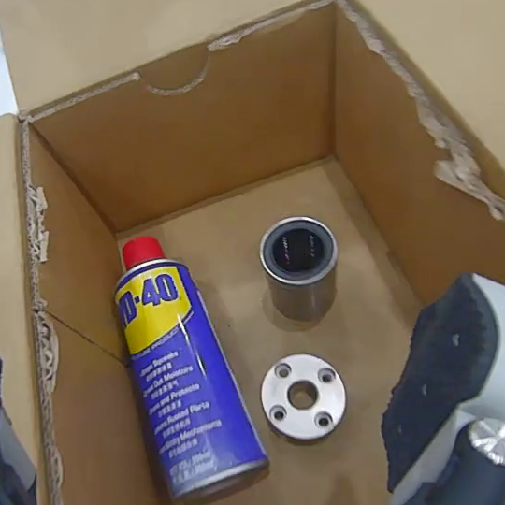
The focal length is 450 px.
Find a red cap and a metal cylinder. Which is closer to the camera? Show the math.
Red cap: pixel (144, 247), depth ≈ 35.6 cm
Metal cylinder: pixel (298, 251), depth ≈ 31.8 cm
Compare the depths: 31.8 < 35.6
Answer: metal cylinder
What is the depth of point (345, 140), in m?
0.36
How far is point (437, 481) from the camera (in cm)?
7.0
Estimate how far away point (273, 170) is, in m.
0.41
